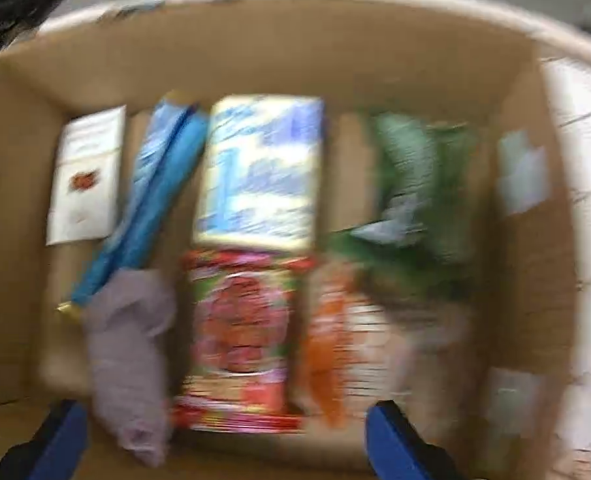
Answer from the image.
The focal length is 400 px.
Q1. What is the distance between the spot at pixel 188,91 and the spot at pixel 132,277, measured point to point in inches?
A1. ~5.6 inches.

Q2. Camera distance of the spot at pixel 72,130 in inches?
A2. ~11.5 inches.

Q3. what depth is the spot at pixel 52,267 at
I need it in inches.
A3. ~11.0 inches.

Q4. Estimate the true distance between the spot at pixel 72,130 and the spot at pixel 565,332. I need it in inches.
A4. ~14.3 inches.

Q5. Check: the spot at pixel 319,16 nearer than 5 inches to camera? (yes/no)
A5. No.

